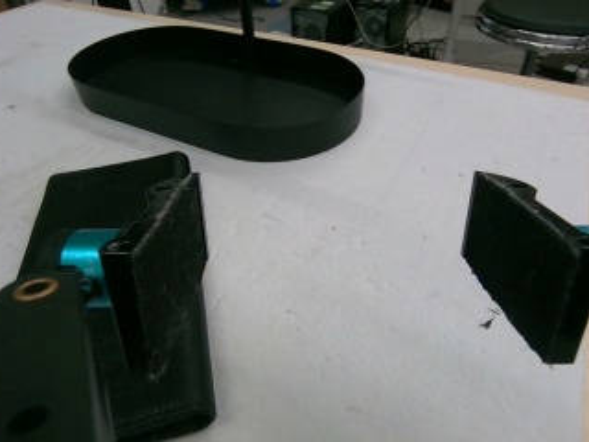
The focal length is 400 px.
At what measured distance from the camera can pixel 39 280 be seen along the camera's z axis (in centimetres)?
7.1

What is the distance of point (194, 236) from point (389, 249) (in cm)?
15.7

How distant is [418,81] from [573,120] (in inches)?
5.54

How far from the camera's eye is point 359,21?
5.458ft

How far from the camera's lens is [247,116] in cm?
35.7

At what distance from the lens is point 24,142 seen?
1.116 ft

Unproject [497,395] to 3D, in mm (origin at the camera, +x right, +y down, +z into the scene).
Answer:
(89, 76, 172)

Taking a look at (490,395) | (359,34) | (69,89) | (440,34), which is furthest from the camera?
(440,34)

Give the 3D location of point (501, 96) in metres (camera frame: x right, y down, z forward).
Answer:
(0.194, -0.116, 0.368)

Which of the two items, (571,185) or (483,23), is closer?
(571,185)

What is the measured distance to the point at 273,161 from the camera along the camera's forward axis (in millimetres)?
304

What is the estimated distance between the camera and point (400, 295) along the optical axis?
0.696 ft

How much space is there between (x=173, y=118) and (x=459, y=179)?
0.22 m

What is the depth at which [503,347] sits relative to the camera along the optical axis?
187 millimetres

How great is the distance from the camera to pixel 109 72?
1.421ft

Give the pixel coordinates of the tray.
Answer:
(218, 111)

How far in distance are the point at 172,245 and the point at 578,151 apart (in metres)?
0.33

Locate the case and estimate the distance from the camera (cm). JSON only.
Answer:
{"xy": [111, 197], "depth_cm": 25.5}

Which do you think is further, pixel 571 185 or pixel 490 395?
pixel 571 185
